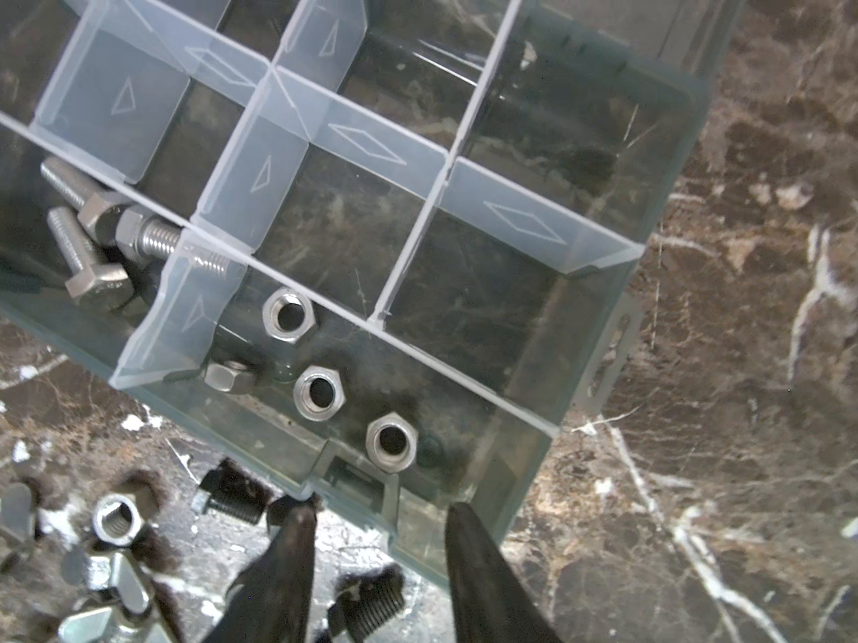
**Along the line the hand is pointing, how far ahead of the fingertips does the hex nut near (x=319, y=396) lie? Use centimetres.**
8 centimetres.

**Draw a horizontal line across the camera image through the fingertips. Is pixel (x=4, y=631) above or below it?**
Pixel (x=4, y=631) appears below the fingertips in the camera image.

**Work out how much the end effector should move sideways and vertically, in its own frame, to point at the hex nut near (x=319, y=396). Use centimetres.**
Move 3 centimetres left and 3 centimetres down.

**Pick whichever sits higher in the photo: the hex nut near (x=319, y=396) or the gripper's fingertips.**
The hex nut near (x=319, y=396) is higher in the photo.

